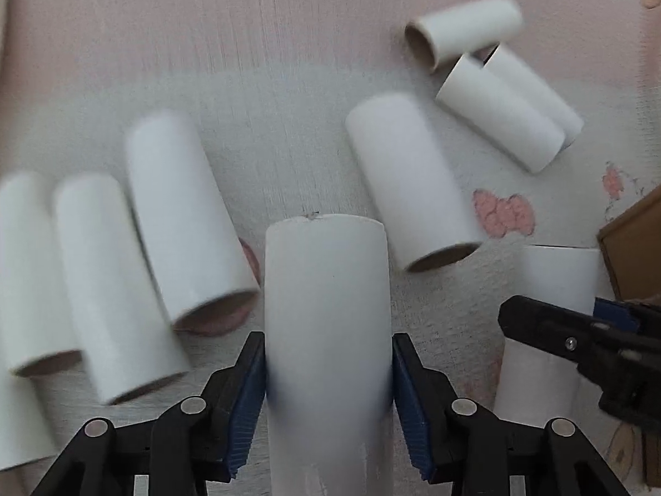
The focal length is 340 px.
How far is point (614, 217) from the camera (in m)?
0.234
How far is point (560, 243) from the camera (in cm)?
20.9
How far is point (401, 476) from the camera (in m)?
0.141
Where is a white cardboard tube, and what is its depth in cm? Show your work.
Position in the image: (327, 289)
Edge pixels: (268, 371), (391, 367)
Span in the image = sqrt((391 - 268)^2 + (371 - 367)^2) = 123 px
True span ≈ 3.8 cm
Depth = focal length * true span / span in the image = 340 * 3.8 / 123 = 10.5 cm
